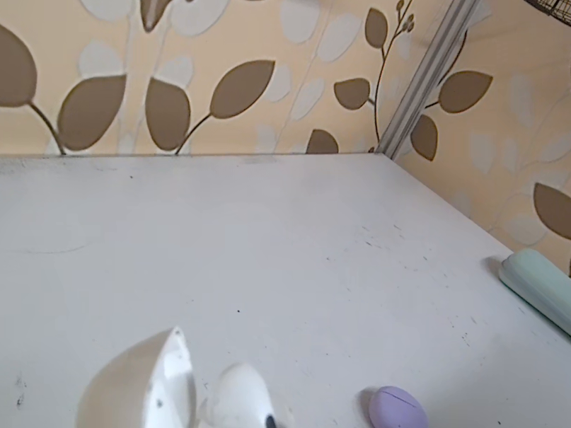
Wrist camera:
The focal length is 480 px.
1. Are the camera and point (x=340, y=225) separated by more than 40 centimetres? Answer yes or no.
yes
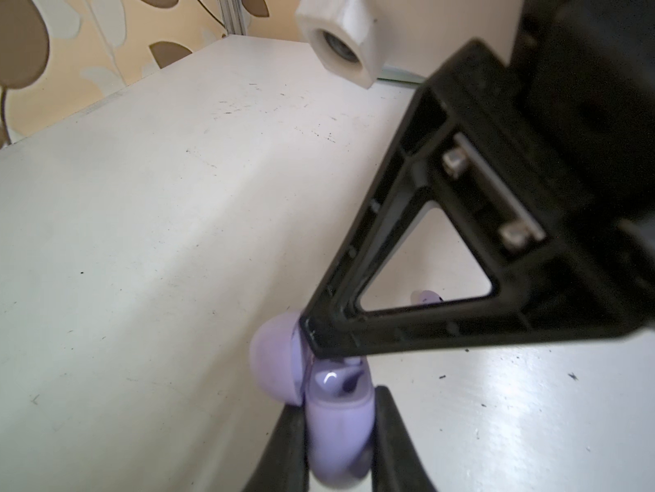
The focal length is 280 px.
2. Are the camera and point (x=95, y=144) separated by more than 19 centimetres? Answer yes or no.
yes
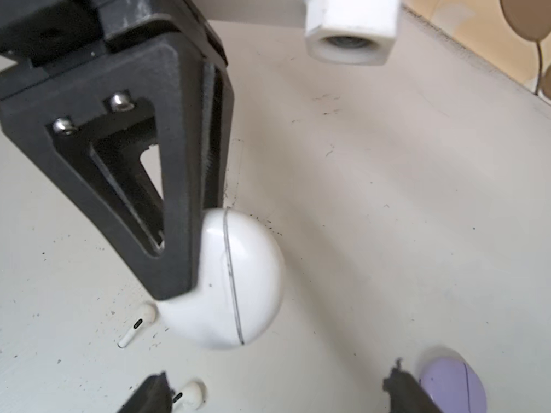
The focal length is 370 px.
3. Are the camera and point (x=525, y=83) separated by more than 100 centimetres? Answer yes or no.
no
